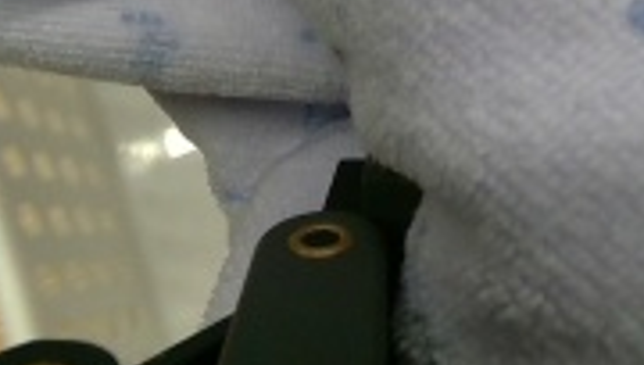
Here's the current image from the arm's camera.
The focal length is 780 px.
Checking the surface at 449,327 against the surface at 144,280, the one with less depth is the surface at 449,327.
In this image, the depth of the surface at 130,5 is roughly 9.5 cm.
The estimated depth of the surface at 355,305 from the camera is 7.0 cm.
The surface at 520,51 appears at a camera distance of 6.4 cm.
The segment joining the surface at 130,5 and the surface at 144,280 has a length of 18.2 cm.
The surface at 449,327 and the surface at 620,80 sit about 2.7 cm from each other.
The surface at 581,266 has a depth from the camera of 6.4 cm.
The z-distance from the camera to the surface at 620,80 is 6.1 cm.
